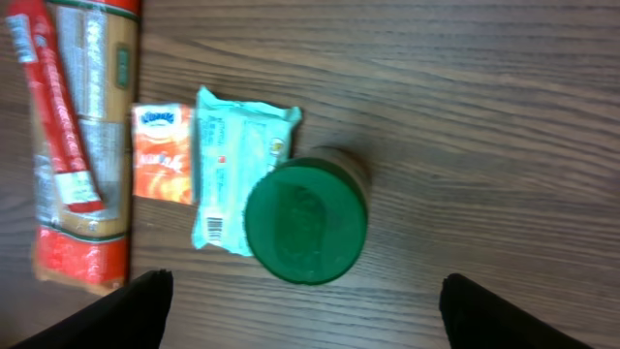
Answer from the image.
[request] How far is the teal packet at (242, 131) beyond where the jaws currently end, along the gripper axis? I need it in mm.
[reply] That'd be 138 mm.
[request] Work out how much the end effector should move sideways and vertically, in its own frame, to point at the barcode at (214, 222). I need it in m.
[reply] Move the gripper 0.072 m to the left and 0.064 m down.
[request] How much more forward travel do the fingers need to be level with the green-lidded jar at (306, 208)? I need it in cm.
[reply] Close to 6.6 cm.
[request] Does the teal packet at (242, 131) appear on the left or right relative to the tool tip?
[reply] Left, as far as I can tell.
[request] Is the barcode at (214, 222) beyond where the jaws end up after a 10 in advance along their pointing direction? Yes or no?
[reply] No
